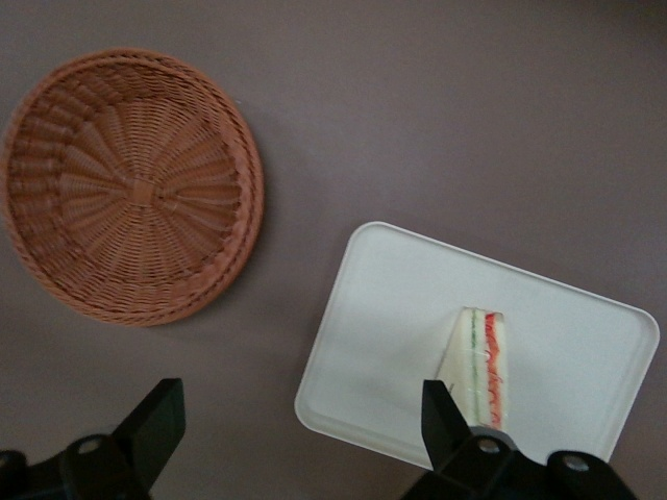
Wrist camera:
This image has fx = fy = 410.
### what is distance of the basket seen at (130, 186) to the camera
Answer in centimetres. Just the number.
46.8

### Tell me the distance from the viewpoint to the tray seen at (386, 314). Answer in centimetres. Just the number.
48.3

### Give me the depth of the sandwich seen at (482, 360). Answer in centimetres. Just the number.
43.2

